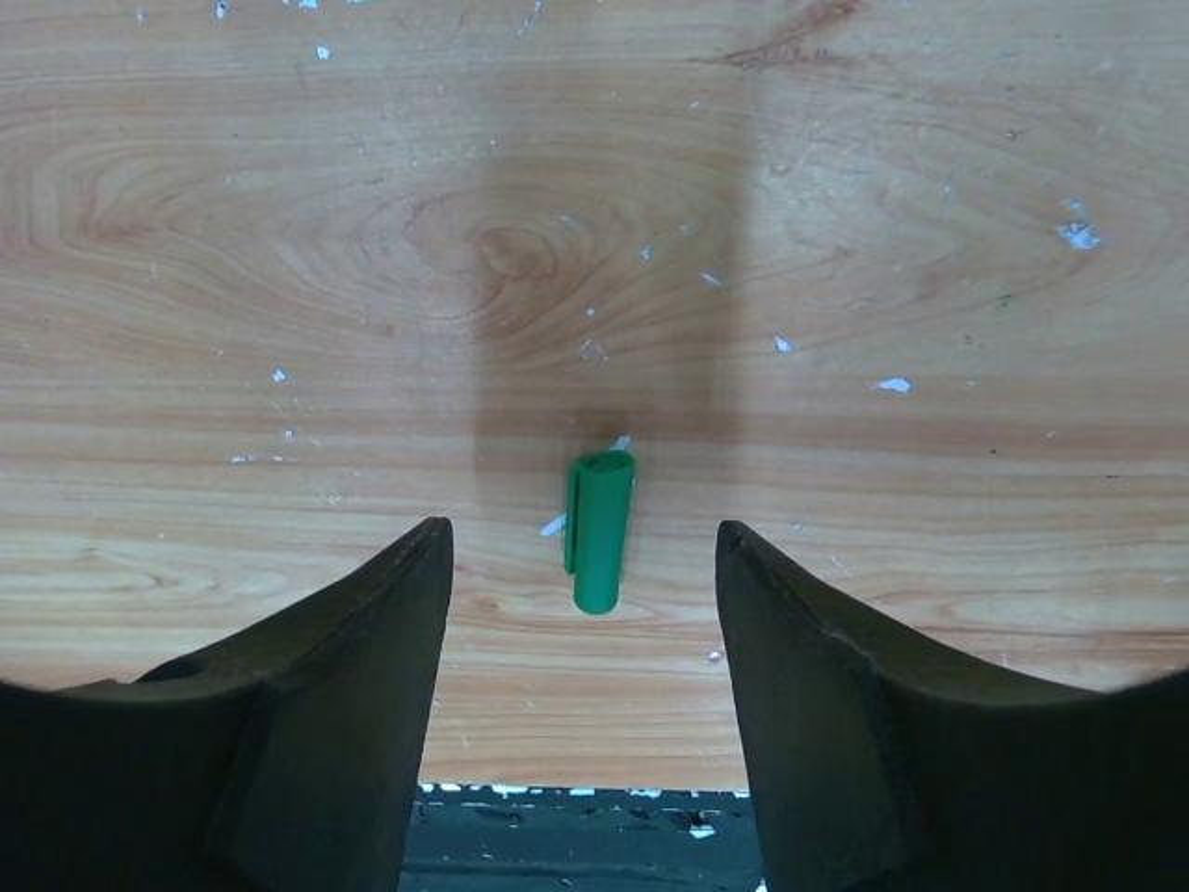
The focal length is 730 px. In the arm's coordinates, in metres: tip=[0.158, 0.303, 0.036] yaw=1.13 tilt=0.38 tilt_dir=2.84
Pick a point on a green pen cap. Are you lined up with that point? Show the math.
Green pen cap: pixel (601, 530)
Going straight down, the gripper lands at: (565, 491)
Offset right in the image ≈ 0.009 m
Offset up in the image ≈ -0.007 m
Image right, in the arm's axes = (cos(yaw), sin(yaw)) = (cos(1.13), sin(1.13)) = (0.427, 0.904)
Image up, in the arm's axes = (-sin(yaw), cos(yaw)) = (-0.904, 0.427)
Move = offset right · image right + offset up · image up = 0.009 · (0.427, 0.904) + (-0.007) · (-0.904, 0.427) = (0.010, 0.005) m
Target = tip + move = (0.158, 0.303) + (0.010, 0.005) = (0.168, 0.308) m
Length of the move = √(0.010² + 0.005²) = 0.011 m
Lined up (within 0.02 m)? 0.011 < 0.02, so yes
